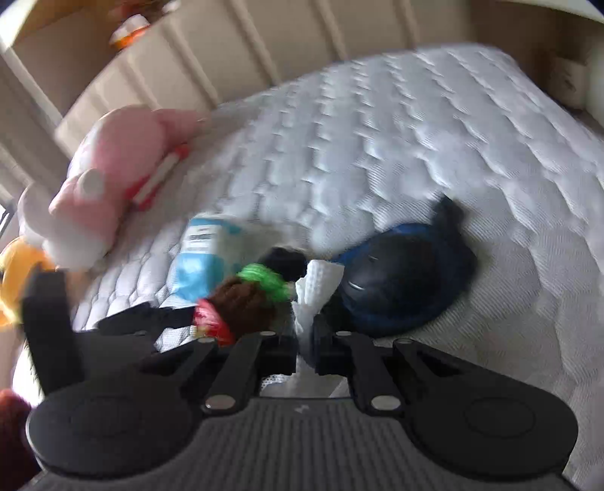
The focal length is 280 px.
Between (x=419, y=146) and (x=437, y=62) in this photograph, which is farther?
(x=437, y=62)

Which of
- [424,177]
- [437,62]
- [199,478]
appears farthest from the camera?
[437,62]

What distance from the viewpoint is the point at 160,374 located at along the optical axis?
0.066 metres

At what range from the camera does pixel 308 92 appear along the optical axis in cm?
50.0

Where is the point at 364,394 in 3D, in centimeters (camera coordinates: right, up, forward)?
(1.4, -3.2, 5.9)

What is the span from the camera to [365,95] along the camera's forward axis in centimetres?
41.5

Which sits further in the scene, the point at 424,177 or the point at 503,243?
the point at 424,177

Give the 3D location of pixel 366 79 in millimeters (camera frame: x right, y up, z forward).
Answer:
(122, 336, 451)

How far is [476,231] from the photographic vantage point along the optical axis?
219 mm

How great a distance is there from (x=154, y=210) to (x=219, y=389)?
1.673 ft

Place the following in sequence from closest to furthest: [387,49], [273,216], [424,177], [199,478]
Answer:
[199,478]
[424,177]
[273,216]
[387,49]

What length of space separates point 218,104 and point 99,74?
1.533 ft

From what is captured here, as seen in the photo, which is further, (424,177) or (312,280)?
(424,177)

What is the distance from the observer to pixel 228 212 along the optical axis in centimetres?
37.8

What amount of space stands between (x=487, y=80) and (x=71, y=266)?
32.76 inches

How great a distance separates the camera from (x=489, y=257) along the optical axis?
7.95 inches

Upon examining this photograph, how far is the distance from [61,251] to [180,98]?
53.5cm

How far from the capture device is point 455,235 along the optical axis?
210 millimetres

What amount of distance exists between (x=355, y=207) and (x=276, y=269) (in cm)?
11.1

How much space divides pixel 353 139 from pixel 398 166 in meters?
0.091

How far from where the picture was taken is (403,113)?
13.83 inches

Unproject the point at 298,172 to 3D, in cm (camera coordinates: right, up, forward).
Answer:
(-0.5, 11.0, 36.3)

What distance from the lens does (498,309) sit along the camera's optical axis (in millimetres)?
178
